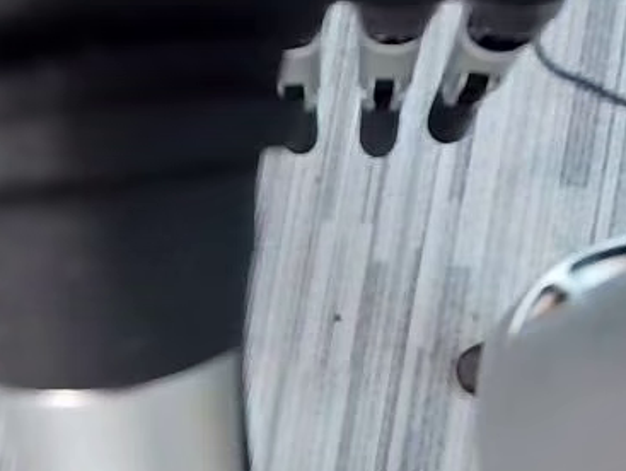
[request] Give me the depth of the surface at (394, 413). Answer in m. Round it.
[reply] About 0.57 metres.
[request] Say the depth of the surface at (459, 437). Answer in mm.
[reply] About 542 millimetres.
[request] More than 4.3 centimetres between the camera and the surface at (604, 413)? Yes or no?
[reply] Yes.
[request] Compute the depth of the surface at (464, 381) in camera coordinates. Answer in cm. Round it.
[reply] About 54 centimetres.
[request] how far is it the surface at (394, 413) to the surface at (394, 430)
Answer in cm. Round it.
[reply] About 2 centimetres.
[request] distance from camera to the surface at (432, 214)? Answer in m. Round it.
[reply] About 0.60 metres.
